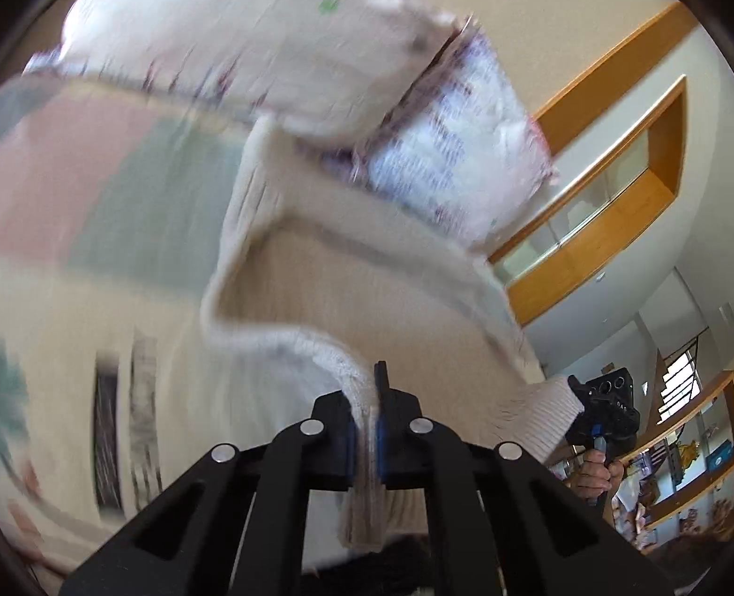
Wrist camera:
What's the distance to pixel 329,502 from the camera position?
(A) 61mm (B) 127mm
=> B
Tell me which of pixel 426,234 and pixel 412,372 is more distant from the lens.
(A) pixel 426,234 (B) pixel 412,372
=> A
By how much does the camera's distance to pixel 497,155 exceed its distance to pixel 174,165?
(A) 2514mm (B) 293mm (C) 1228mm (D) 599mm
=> B
